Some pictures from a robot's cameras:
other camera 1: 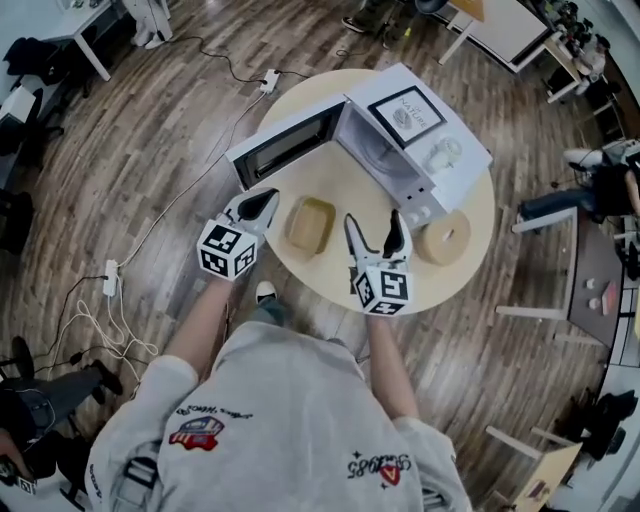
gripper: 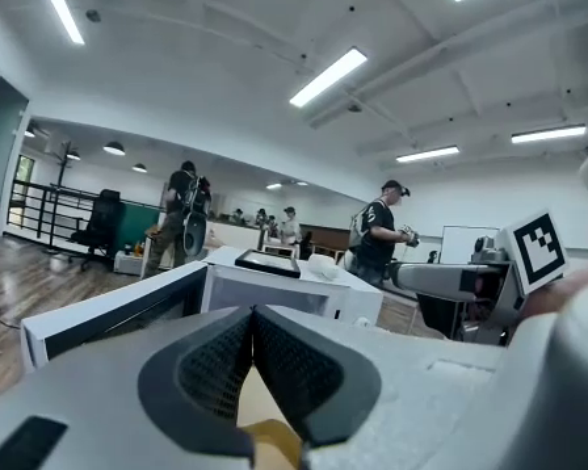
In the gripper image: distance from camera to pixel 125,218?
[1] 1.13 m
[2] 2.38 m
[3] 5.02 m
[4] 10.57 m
[2] 2.38 m
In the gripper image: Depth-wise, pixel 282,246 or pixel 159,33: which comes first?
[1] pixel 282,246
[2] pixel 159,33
[2] pixel 159,33
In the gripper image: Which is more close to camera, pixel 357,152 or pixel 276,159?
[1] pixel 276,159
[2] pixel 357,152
[1] pixel 276,159
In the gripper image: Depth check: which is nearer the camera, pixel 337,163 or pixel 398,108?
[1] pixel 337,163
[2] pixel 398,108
[2] pixel 398,108
